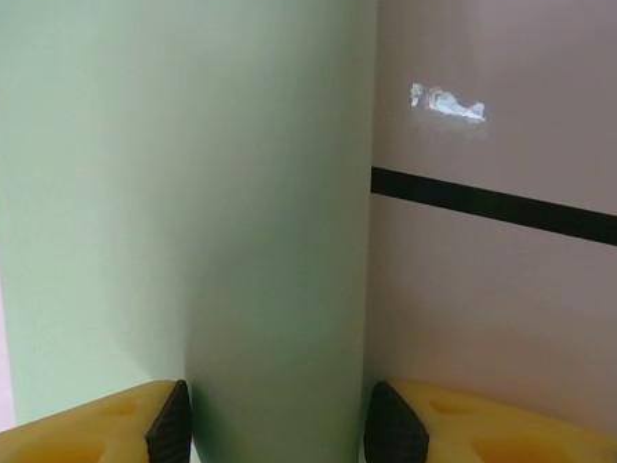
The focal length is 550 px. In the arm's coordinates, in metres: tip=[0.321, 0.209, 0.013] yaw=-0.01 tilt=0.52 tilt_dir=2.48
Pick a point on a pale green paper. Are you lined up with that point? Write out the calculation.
Pale green paper: pixel (174, 22)
Where the gripper would land: (291, 400)
Gap right in the image ≈ -0.019 m
Gap up in the image ≈ 0.065 m
Image right, in the arm's axes = (cos(yaw), sin(yaw)) = (cos(-0.01), sin(-0.01)) = (1.000, -0.010)
Image up, in the arm's axes = (-sin(yaw), cos(yaw)) = (0.010, 1.000)
Move = gap right × image right + gap up × image up = -0.019 × (1.000, -0.010) + 0.065 × (0.010, 1.000) = (-0.018, 0.065) m
New position = tip + move = (0.321, 0.209) + (-0.018, 0.065) = (0.303, 0.274) m
Distance to move = √((-0.018)² + 0.065²) = 0.067 m
Lined up (within 0.02 m)? 0.067 ≥ 0.02, so no
